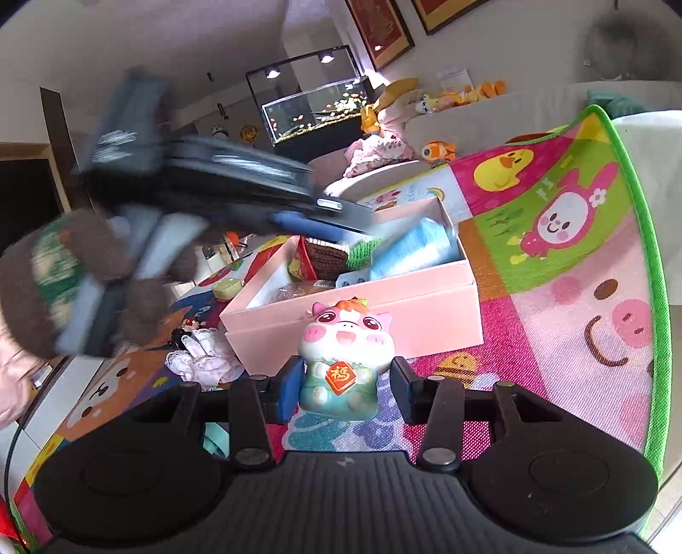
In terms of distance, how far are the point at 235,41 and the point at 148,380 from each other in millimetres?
4026

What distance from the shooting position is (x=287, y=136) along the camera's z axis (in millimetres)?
2295

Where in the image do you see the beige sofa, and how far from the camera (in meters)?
(489,115), 1.093 meters

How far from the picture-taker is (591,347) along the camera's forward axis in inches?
6.00

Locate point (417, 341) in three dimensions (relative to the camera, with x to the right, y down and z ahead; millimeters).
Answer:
(49, 37, 213)

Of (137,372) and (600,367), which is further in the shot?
(137,372)

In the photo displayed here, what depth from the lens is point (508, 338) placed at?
0.662 ft

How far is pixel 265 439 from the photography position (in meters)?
0.062

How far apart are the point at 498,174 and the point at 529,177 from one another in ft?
0.233

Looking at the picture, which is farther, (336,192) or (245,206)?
(336,192)

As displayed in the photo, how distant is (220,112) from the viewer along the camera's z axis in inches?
169.55

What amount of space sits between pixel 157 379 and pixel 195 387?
30.6cm

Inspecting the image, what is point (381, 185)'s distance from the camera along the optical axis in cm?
144.5

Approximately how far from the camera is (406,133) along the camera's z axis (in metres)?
1.823

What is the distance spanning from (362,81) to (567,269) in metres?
2.722

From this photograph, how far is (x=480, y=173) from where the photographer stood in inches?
18.31

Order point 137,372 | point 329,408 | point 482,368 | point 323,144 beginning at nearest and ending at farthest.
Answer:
point 329,408 < point 482,368 < point 137,372 < point 323,144

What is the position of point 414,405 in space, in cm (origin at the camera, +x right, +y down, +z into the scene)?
(2.1, 3.7, 9.4)
